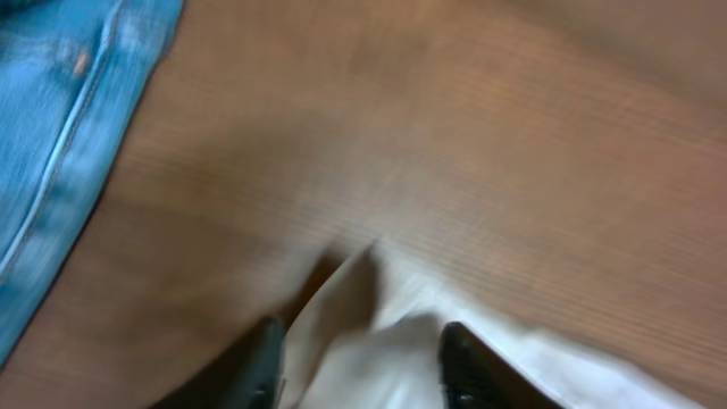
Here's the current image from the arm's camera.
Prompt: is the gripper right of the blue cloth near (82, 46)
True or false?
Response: True

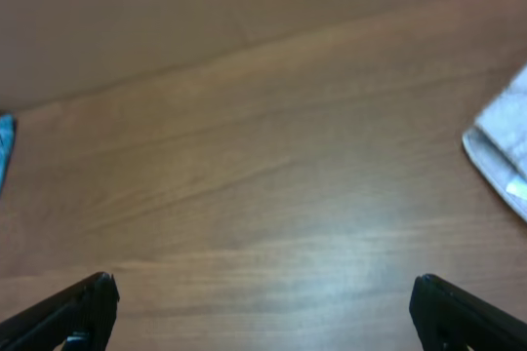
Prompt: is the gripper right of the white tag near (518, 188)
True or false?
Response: False

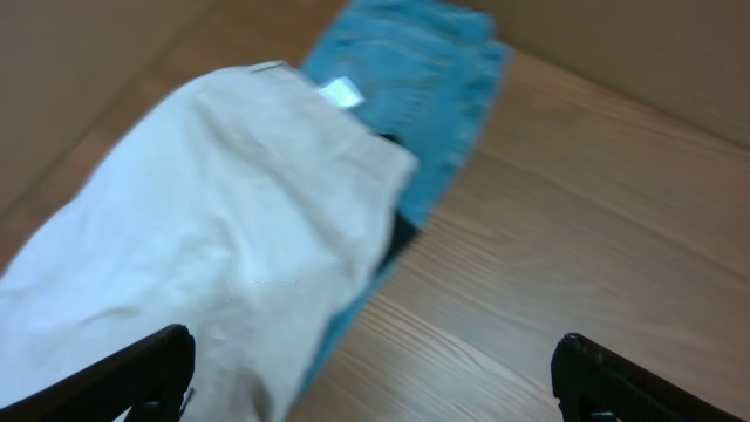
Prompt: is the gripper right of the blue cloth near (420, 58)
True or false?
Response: False

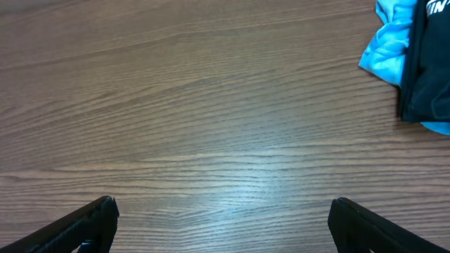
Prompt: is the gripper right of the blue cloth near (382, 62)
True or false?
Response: False

